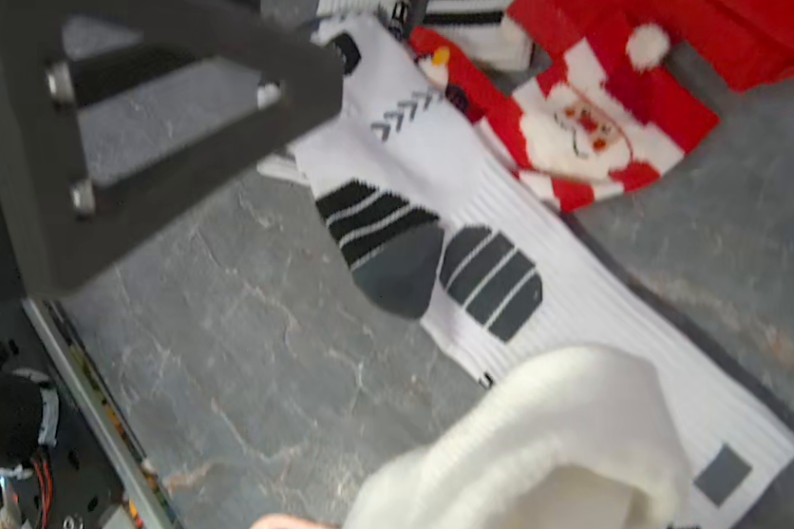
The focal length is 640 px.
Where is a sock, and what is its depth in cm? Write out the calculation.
Pixel: (525, 296)
Opposite edges: (453, 357), (573, 237)
Span in the image = √((573 - 453)² + (357 - 237)²) = 170 px
Real span ≈ 8.3 cm
Distance = focal length · real span / span in the image = 640 · 8.3 / 170 = 31.2 cm
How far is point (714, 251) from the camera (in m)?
0.297
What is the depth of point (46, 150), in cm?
11.5
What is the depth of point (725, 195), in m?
0.299
